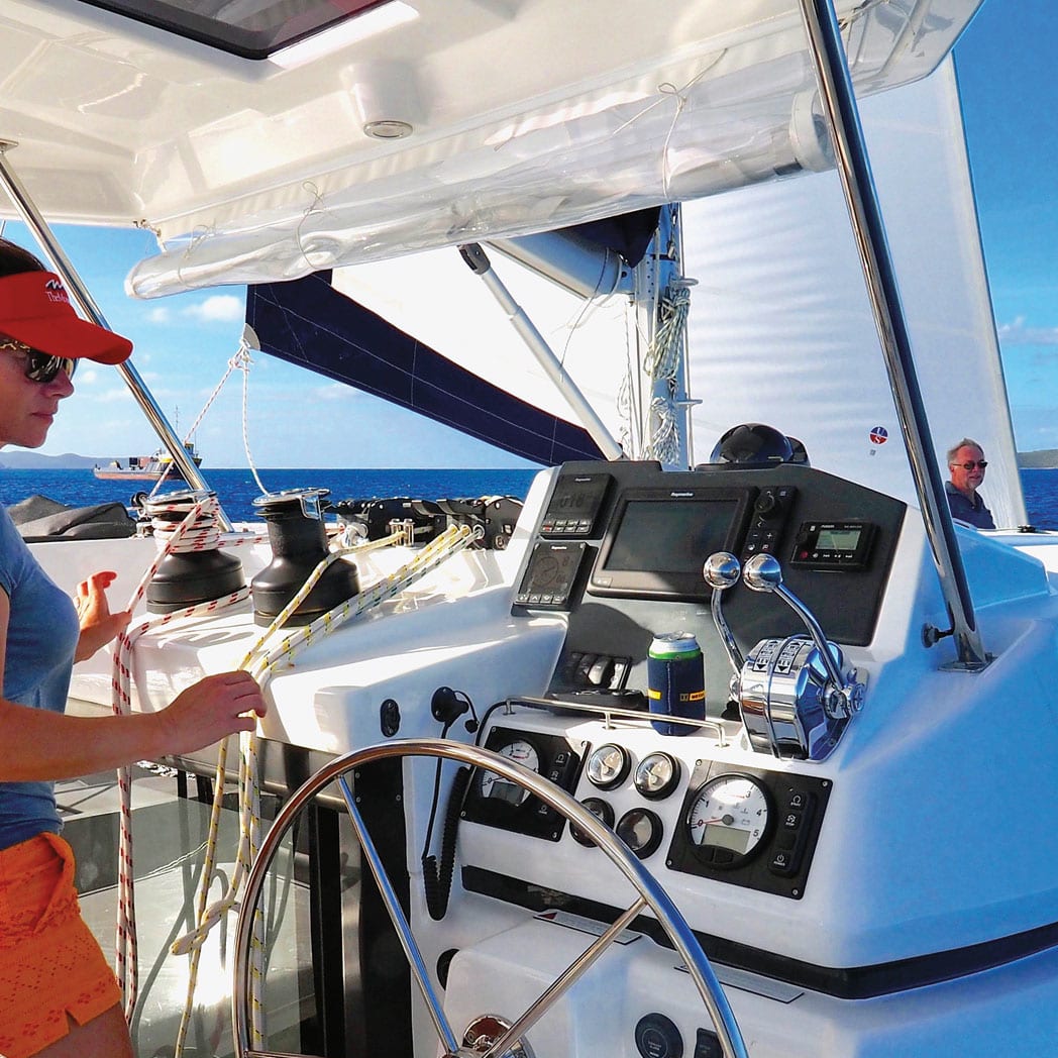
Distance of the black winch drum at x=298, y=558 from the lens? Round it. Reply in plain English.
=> Looks like 2.6 metres.
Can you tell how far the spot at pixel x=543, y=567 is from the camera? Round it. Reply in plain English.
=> About 2.6 metres.
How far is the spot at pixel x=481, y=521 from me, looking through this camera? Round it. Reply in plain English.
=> I'd estimate 2.8 metres.
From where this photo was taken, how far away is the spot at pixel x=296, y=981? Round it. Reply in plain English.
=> Roughly 2.4 metres.
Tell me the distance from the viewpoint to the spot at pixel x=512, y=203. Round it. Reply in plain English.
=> I'd estimate 2.6 metres.
